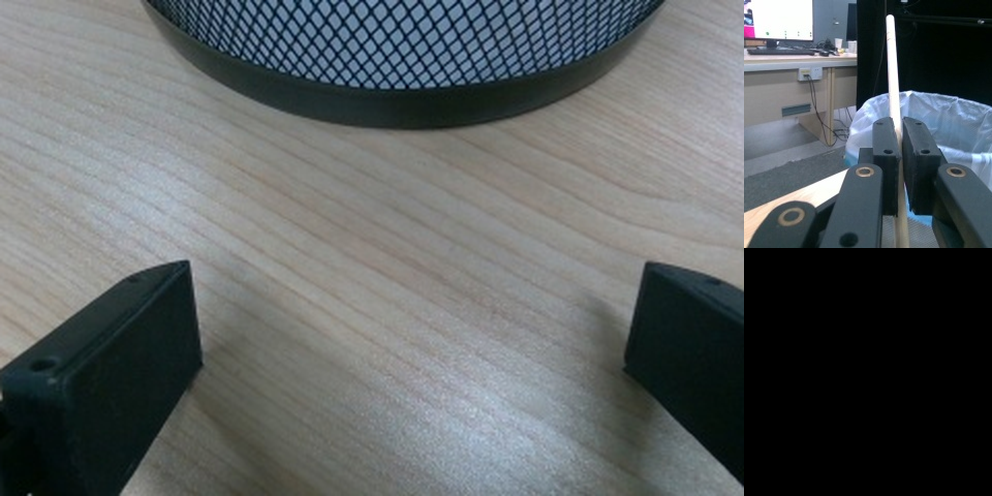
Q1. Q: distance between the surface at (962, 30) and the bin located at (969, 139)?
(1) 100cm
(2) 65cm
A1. 1

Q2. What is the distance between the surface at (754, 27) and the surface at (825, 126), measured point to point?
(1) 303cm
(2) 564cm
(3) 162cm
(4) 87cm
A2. 4

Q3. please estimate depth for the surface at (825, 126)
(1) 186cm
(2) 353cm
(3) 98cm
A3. 1

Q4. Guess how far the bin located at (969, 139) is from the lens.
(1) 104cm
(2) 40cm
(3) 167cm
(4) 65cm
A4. 2

